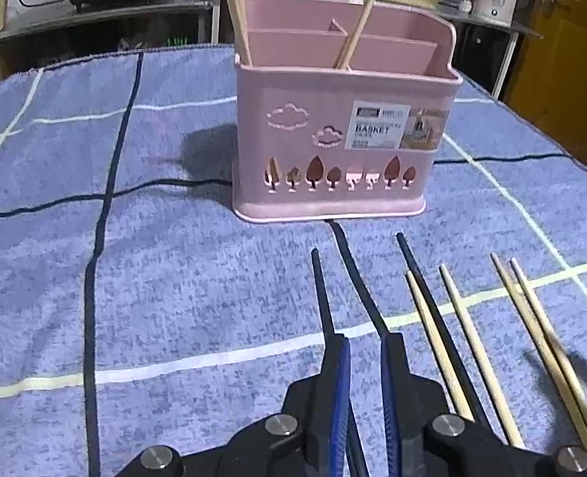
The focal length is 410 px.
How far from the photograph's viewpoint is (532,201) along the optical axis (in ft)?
1.062

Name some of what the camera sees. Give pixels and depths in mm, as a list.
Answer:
- pink utensil basket [341,129]: 250 mm

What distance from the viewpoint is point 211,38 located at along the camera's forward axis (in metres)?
1.085

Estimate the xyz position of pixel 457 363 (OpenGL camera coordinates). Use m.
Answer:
(0.088, -0.070, -0.203)

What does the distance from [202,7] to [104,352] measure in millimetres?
1066

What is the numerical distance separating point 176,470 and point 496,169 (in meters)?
0.388

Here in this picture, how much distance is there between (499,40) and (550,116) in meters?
0.467

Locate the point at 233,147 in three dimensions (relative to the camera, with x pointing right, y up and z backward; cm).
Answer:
(-5.5, 7.9, -35.3)

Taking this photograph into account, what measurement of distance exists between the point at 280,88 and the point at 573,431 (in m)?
0.259

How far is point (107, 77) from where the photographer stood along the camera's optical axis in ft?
1.515

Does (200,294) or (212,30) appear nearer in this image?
(200,294)

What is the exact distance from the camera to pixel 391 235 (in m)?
0.279

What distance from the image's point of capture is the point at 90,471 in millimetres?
149

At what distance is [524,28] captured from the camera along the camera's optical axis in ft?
3.709

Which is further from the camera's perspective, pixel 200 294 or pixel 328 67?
pixel 328 67

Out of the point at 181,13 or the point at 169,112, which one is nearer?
the point at 169,112

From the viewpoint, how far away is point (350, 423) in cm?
17.9

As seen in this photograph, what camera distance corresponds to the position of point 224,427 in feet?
0.573
